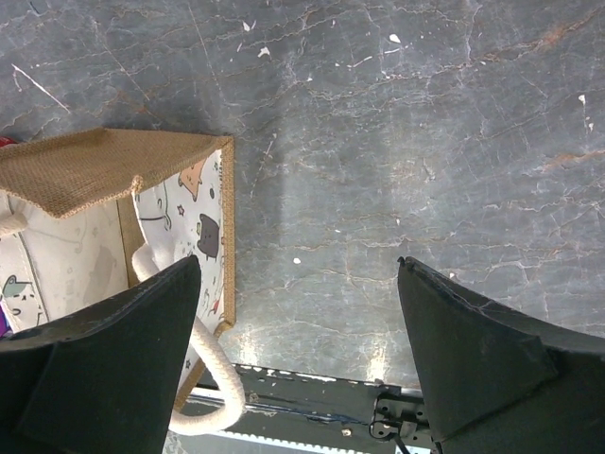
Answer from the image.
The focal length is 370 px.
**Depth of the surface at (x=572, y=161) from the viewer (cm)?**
31.5 cm

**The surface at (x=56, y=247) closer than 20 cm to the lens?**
nope

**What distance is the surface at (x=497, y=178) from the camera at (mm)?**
330 mm

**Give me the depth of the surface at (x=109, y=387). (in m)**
0.079 m

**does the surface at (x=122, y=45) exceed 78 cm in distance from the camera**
nope

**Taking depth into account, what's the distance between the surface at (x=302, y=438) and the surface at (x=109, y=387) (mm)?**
464 mm

